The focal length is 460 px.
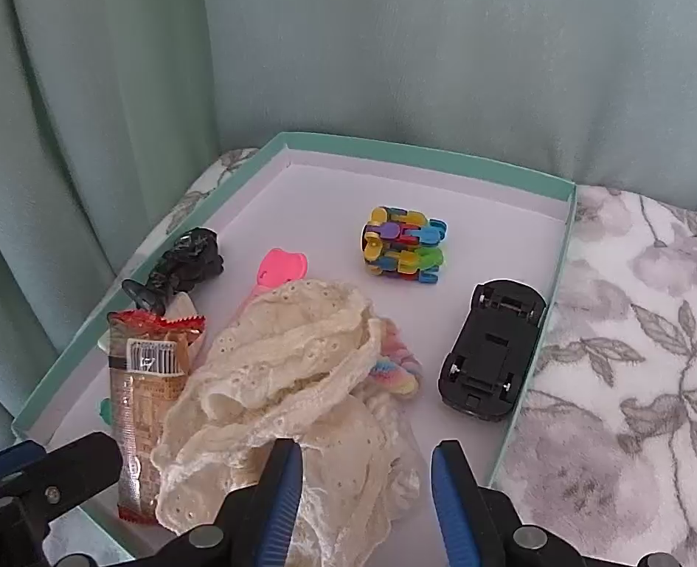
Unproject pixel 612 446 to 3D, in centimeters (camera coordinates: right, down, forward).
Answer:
(12.1, 7.2, 17.2)

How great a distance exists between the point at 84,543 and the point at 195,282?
0.161 metres

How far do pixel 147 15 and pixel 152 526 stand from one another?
31.3 centimetres

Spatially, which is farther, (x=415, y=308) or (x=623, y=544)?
(x=415, y=308)

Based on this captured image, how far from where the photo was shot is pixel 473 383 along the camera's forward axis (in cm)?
17.9

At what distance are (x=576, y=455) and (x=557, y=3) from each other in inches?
9.69

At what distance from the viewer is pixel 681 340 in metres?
0.201

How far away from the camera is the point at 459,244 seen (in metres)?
0.273

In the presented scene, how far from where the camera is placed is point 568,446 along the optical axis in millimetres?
177

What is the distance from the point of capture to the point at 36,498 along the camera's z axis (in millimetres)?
91

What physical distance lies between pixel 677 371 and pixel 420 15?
255 mm

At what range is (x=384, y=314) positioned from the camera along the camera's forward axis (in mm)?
243

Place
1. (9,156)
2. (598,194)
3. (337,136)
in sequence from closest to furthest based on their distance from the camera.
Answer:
(9,156), (598,194), (337,136)

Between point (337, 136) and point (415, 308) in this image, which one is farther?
point (337, 136)

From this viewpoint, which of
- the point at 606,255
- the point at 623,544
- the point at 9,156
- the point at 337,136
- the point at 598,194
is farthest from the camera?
the point at 337,136

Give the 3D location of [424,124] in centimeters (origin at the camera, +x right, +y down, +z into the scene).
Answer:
(5.3, -11.5, 30.9)

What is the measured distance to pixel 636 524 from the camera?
0.144 metres

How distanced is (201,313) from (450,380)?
15.7 cm

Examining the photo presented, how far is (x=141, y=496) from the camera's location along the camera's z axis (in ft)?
0.543

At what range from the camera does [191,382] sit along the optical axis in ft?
0.439

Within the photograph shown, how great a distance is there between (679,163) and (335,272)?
0.824 feet

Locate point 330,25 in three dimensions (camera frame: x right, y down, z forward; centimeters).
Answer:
(-1.3, -17.4, 27.0)

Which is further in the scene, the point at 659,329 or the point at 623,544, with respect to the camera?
the point at 659,329
